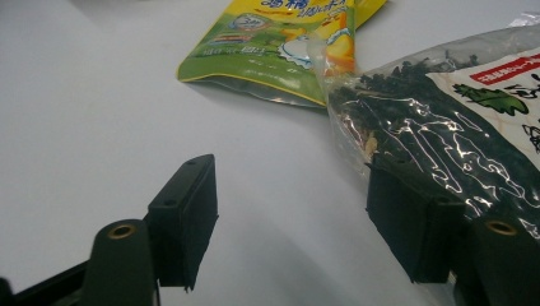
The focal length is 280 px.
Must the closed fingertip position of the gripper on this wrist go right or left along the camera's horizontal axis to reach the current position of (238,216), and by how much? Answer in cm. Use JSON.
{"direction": "left", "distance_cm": 2.6}

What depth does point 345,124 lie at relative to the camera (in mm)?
153

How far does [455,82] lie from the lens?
0.165 m

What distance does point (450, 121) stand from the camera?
0.128 meters

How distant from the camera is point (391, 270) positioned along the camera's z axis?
13.2cm

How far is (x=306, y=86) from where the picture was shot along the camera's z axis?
18.2 centimetres

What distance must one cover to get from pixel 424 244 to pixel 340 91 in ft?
0.383

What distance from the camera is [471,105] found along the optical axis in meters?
0.147

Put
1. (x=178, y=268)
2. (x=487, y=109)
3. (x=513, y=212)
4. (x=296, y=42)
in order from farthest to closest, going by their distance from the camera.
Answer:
(x=296, y=42) → (x=487, y=109) → (x=513, y=212) → (x=178, y=268)

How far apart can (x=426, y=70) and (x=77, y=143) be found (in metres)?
0.233

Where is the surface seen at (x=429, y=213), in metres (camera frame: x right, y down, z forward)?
(0.039, 0.015, 0.068)

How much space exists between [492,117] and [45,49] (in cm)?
35.4

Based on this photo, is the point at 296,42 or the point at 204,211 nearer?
the point at 204,211

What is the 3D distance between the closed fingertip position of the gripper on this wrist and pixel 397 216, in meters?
0.045

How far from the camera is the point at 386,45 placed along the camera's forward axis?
241mm

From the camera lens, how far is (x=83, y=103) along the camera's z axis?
211 mm

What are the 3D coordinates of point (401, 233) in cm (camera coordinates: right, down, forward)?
(3.7, 2.3, 7.8)

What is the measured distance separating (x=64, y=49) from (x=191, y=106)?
15.8cm

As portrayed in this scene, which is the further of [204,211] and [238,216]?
[238,216]

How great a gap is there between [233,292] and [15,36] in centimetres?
32.8

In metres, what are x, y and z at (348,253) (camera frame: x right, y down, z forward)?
(0.039, 0.050, 0.137)

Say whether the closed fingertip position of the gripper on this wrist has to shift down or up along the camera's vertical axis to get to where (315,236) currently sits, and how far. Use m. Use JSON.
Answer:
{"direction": "down", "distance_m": 0.037}

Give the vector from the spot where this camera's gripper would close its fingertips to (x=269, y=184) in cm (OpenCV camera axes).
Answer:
(-0.9, 1.2, 5.0)

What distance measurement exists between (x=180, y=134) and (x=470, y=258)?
169mm

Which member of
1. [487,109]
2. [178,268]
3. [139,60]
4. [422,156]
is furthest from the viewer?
[139,60]

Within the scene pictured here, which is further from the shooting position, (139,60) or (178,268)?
(139,60)

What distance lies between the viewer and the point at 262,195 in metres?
0.158
